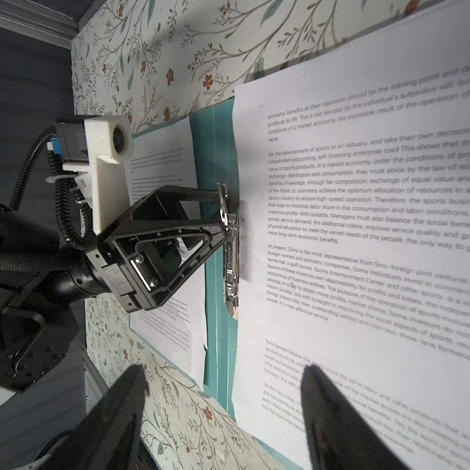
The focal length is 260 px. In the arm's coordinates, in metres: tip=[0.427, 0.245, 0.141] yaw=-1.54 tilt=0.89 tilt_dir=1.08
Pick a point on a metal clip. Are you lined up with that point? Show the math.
Metal clip: at (233, 263)
Going straight down, the gripper lands at: (354, 297)
Offset right in the picture: about -0.114 m
Offset up in the picture: about 0.008 m
Picture right, in the arm's axes = (cos(yaw), sin(yaw)) = (cos(-1.54), sin(-1.54)) = (0.031, -1.000)
Picture up, in the arm's axes = (-sin(yaw), cos(yaw)) = (1.000, 0.031)
Move = offset right * picture right + offset up * picture up = -0.114 * (0.031, -1.000) + 0.008 * (1.000, 0.031) = (0.004, 0.114) m
Target = tip + move = (0.427, 0.245) + (0.004, 0.114) = (0.431, 0.359) m
Distance to move = sqrt(0.004^2 + 0.114^2) = 0.114 m
Lined up (within 0.02 m)? 0.114 >= 0.02, so no
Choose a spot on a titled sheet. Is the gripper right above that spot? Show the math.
Titled sheet: at (423, 149)
Going straight down, the gripper lands at: (354, 297)
Offset right in the picture: about 0.036 m
Offset up in the picture: about 0.088 m
Picture right, in the arm's axes = (cos(yaw), sin(yaw)) = (cos(-1.54), sin(-1.54)) = (0.031, -1.000)
Picture up, in the arm's axes = (-sin(yaw), cos(yaw)) = (1.000, 0.031)
Move = offset right * picture right + offset up * picture up = 0.036 * (0.031, -1.000) + 0.088 * (1.000, 0.031) = (0.089, -0.033) m
Target = tip + move = (0.427, 0.245) + (0.089, -0.033) = (0.516, 0.212) m
Distance to move = sqrt(0.089^2 + (-0.033)^2) = 0.095 m
Lined up (within 0.02 m)? 0.095 >= 0.02, so no
